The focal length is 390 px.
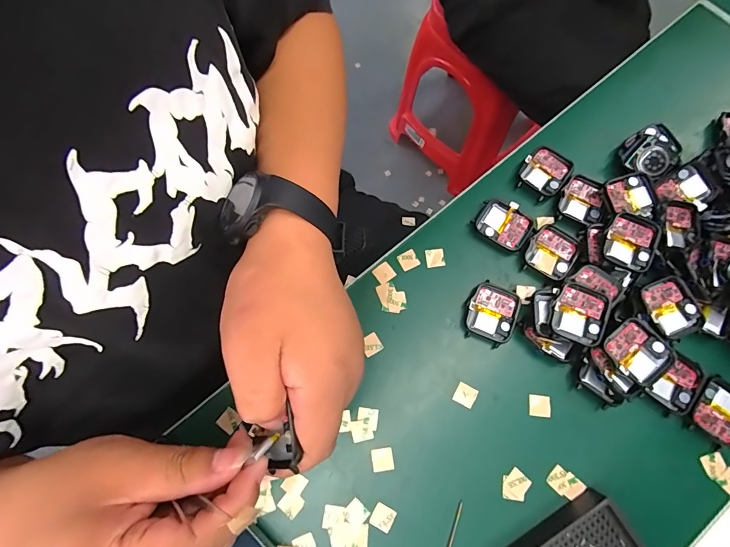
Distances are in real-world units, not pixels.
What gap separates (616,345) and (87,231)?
33.4 centimetres

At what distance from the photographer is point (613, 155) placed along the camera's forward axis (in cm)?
34.6

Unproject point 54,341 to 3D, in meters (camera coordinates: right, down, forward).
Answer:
(-0.168, 0.037, 0.213)

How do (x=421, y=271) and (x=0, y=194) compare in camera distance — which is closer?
(x=0, y=194)

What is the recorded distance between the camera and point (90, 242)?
186 millimetres

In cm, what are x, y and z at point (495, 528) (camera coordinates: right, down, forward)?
(9.3, 18.1, 27.6)

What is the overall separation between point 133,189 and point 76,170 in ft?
0.086

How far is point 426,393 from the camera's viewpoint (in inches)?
11.97

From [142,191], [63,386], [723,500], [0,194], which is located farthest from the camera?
[723,500]

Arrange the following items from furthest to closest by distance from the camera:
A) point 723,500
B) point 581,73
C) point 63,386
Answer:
1. point 581,73
2. point 723,500
3. point 63,386

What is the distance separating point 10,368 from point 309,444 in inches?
6.26

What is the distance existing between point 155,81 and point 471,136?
85.8 centimetres

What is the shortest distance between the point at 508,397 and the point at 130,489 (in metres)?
0.251

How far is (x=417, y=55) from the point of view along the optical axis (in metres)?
0.898

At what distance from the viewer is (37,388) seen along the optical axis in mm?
225

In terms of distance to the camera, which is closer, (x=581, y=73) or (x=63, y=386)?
(x=63, y=386)

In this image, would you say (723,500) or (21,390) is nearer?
(21,390)

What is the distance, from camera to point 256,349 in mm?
190

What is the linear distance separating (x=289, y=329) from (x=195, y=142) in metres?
0.110

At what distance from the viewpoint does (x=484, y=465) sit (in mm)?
289

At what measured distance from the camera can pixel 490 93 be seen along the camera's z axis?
806 mm

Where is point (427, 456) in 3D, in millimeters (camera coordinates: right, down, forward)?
(47, 137, 292)

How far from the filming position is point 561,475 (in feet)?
0.927
